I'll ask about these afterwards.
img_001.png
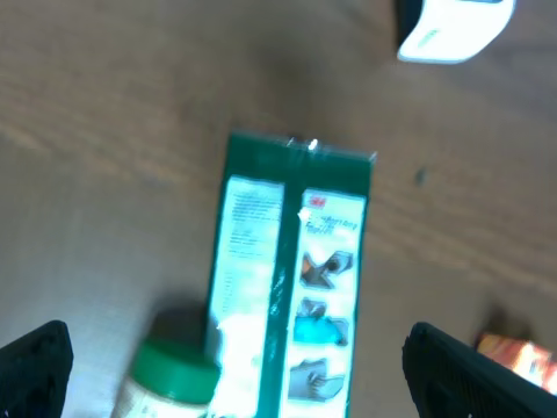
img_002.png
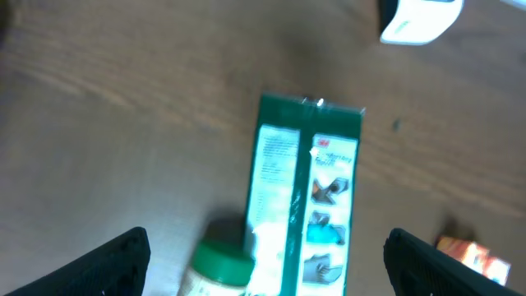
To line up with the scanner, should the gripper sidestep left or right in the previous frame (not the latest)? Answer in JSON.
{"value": "right"}

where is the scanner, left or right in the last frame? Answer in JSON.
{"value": "right"}

